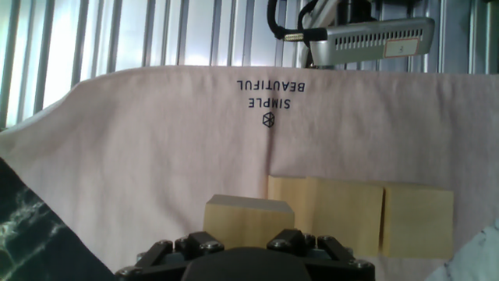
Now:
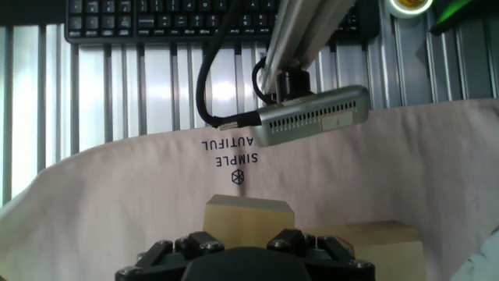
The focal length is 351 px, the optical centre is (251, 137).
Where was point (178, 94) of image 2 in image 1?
[219, 30]
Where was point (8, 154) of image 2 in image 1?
[43, 66]
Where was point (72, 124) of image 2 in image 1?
[111, 45]
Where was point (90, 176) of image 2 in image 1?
[123, 98]
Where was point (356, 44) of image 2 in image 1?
[403, 5]
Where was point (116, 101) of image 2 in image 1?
[156, 29]
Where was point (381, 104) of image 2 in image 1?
[419, 68]
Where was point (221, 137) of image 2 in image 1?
[257, 78]
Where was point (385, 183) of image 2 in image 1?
[412, 146]
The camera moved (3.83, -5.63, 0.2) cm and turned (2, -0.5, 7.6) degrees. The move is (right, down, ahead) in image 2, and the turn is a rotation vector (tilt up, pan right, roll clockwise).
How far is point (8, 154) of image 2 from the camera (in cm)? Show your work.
In image 1: (43, 66)
Lens distortion: small
Corrected for the turn = (43, 66) rotated by (-2, 0.5, -7.6) degrees = (41, 107)
Shift in y = 107 - 154 = -47 px
Pixels from centre = 107 - 137 = -30 px
Depth = (focal length * move down - pixels from centre * move ahead) / shift = (351 * (-5.63) - (-30) * 0.2) / (-47) = (-1976.13 - (-6)) / (-47) = -1970.13 / (-47) = 41.9 cm
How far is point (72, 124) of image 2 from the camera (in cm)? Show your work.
In image 1: (111, 45)
Lens distortion: small
Corrected for the turn = (111, 45) rotated by (-2, 0.5, -7.6) degrees = (106, 77)
Shift in y = 77 - 124 = -47 px
Pixels from centre = 77 - 137 = -60 px
Depth = (focal length * move down - pixels from centre * move ahead) / shift = (351 * (-5.63) - (-60) * 0.2) / (-47) = (-1976.13 - (-12)) / (-47) = -1964.13 / (-47) = 41.8 cm
